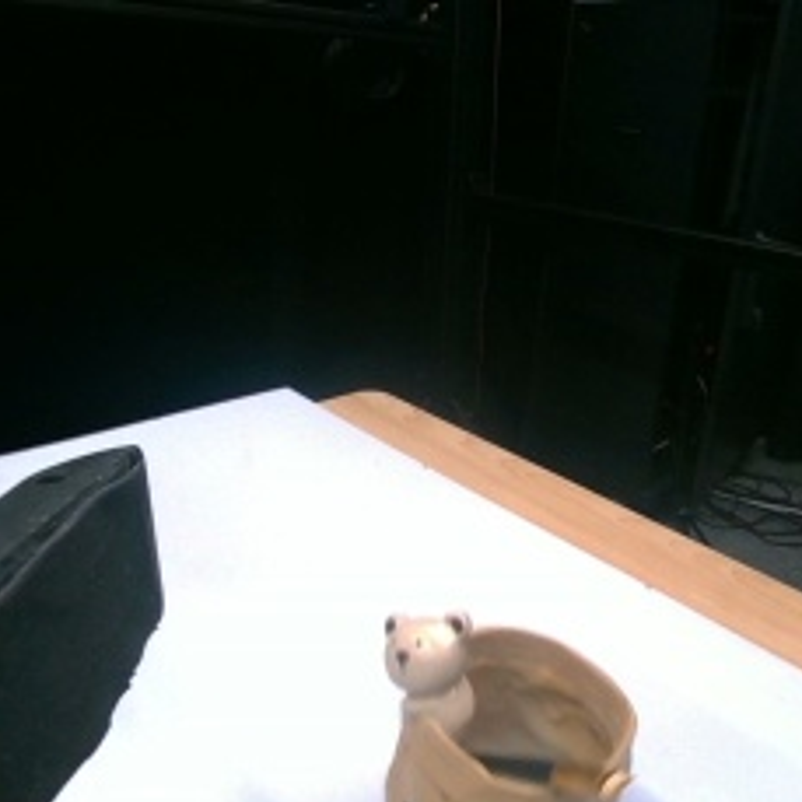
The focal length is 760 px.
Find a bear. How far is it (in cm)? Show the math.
Position in the image: (425, 639)
Endpoints: (430, 618), (430, 716)
Size in pixels = 716 - 618 = 98 px
Actual size ~ 3.1 cm
Distance from the camera = focal length * actual size / size in pixels = 760 * 3.1 / 98 = 24.0 cm
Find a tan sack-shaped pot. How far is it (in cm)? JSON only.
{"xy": [548, 726], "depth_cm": 29.1}
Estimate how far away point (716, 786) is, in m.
0.322
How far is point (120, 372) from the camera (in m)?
1.301
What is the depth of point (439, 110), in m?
1.471
